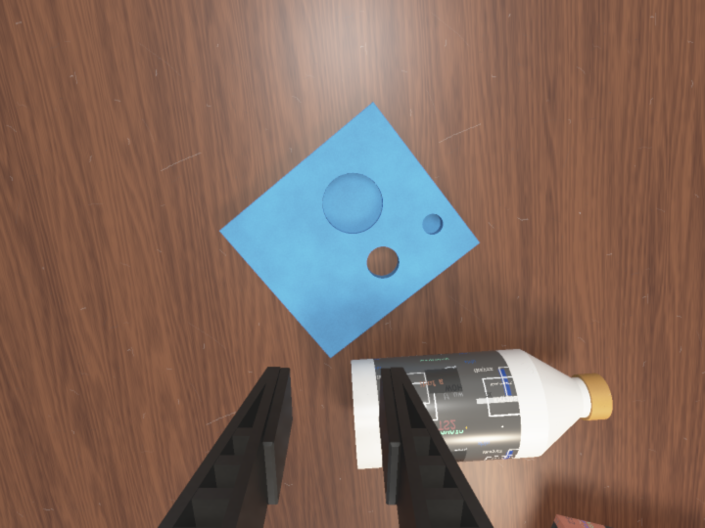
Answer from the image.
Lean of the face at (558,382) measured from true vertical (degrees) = 30
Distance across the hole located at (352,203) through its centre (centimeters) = 4
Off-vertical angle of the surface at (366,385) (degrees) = 34
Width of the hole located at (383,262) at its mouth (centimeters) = 2
